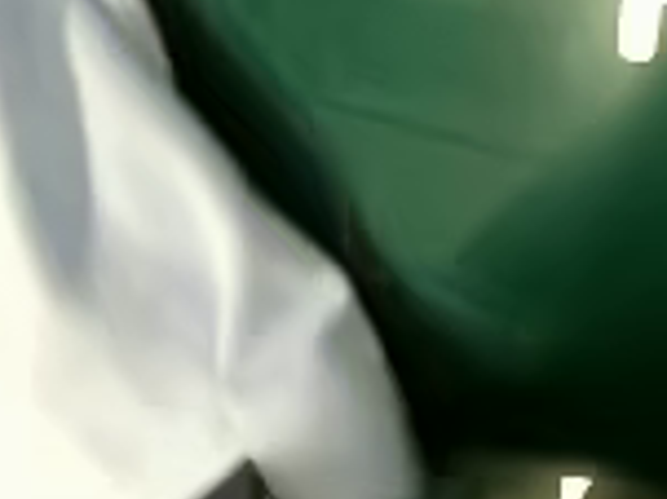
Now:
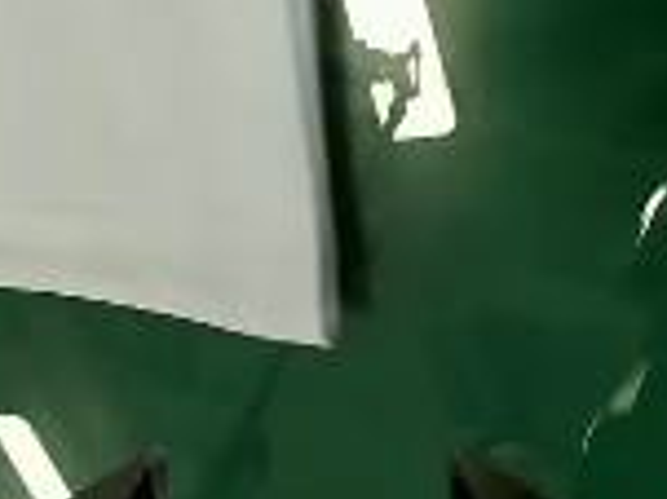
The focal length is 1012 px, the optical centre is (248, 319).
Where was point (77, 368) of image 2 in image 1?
out of view
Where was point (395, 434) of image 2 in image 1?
out of view
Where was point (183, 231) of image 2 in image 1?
out of view
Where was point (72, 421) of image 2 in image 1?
out of view
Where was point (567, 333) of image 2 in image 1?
out of view
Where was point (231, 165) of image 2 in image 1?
out of view
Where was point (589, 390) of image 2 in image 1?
out of view
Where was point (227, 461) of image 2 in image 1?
out of view
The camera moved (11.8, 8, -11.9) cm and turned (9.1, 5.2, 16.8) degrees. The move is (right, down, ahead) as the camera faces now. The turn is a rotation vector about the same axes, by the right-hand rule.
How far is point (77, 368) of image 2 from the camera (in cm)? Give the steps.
Same point in image 1: out of view, so can't triangulate
Depth ≈ 28.3 cm
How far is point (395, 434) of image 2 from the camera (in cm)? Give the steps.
Same point in image 1: out of view, so can't triangulate
Depth ≈ 25.2 cm
